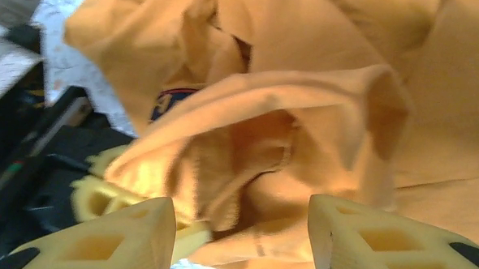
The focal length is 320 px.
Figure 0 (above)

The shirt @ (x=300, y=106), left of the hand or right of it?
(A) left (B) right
B
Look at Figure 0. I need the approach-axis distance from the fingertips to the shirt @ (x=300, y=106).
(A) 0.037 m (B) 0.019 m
A
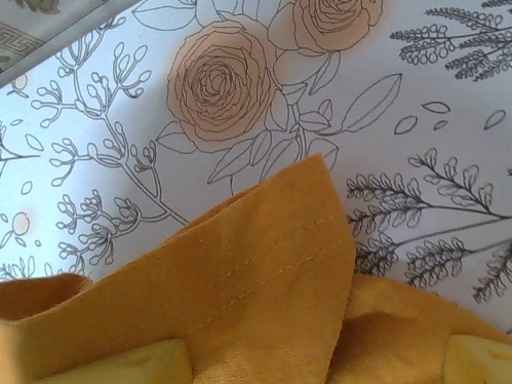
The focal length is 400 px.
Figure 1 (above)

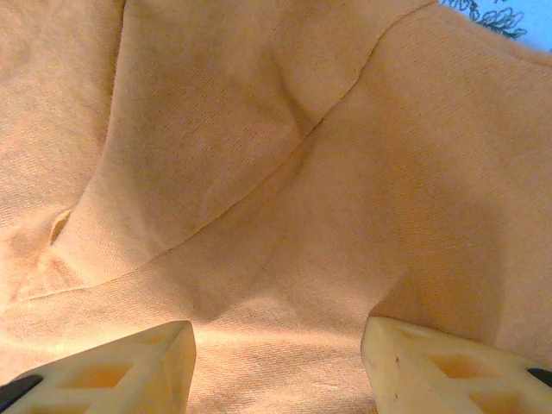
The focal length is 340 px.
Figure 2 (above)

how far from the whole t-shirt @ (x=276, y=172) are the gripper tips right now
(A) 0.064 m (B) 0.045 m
B
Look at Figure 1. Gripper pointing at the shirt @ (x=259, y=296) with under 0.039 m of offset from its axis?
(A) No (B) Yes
B
